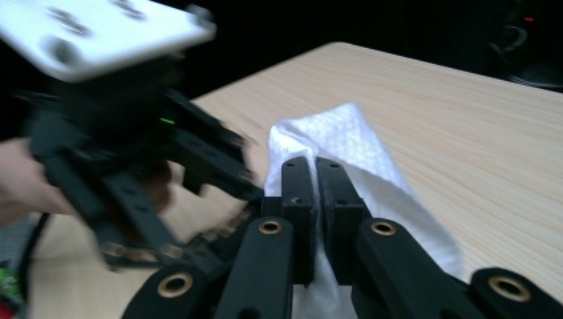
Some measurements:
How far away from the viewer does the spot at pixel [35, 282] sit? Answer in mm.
around 261 mm
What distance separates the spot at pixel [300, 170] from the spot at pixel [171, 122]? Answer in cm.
around 9.1 cm
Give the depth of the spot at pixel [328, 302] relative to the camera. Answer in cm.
around 7.5 cm
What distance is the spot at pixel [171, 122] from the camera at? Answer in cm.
around 15.3 cm
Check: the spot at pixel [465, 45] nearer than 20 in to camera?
no
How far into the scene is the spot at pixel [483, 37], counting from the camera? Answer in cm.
around 138.6 cm
